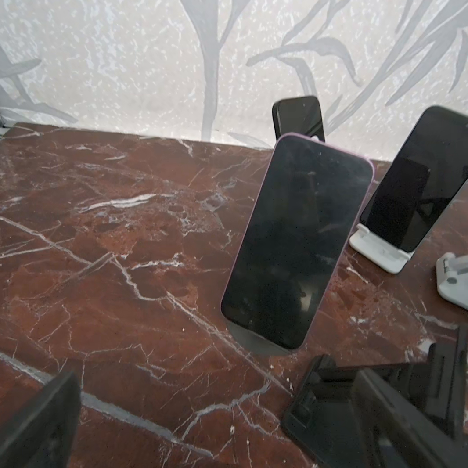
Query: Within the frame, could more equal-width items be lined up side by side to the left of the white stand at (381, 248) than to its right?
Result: yes
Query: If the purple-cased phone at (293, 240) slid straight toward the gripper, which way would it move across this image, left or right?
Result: left
